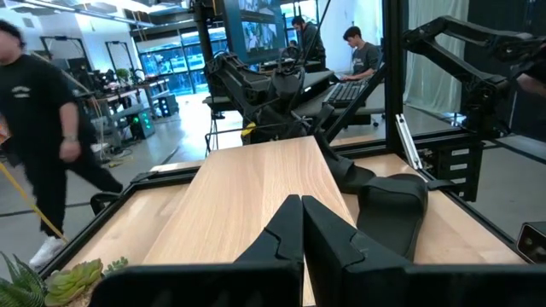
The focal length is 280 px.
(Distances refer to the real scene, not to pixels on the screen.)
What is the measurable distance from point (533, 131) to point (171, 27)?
5.133 metres

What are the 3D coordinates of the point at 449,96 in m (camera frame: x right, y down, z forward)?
(2.275, -0.785, 3.592)

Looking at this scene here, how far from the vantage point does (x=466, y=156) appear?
30.06 inches

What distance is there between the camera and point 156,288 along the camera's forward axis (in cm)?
3.6

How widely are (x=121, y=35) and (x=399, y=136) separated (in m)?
5.470

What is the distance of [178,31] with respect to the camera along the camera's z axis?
185.96 inches

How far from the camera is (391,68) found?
67.8 centimetres

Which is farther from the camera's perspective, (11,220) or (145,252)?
(11,220)

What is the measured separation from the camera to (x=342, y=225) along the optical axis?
7.8cm

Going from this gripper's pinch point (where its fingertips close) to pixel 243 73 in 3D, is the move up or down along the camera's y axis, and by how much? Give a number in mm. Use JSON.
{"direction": "up", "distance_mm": 235}

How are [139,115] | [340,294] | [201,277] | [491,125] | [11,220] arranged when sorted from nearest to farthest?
1. [201,277]
2. [340,294]
3. [491,125]
4. [11,220]
5. [139,115]

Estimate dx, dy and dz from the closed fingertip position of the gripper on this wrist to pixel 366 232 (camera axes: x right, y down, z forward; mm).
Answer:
(132, 99, 321)

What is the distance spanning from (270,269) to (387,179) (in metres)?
0.509

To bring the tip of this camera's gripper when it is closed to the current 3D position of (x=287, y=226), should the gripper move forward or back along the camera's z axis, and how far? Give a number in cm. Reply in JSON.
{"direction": "back", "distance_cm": 3.2}

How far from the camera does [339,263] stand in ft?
0.199

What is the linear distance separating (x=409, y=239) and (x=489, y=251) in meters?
0.110

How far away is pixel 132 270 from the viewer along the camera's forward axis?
35 millimetres

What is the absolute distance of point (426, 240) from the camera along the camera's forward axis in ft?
1.419

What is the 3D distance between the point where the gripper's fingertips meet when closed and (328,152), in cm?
54.0

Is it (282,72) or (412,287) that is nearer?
(412,287)

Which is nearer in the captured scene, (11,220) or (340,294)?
(340,294)

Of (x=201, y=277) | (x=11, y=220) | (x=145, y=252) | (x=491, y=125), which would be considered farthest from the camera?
(x=11, y=220)

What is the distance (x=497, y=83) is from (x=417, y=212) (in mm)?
505

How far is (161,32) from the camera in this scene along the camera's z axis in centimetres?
476.3

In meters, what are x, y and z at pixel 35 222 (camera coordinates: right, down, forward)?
(-2.255, 0.615, 2.567)

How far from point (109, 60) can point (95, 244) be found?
5201 millimetres

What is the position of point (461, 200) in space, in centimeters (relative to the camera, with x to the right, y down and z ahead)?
(35.4, 8.4, 52.0)
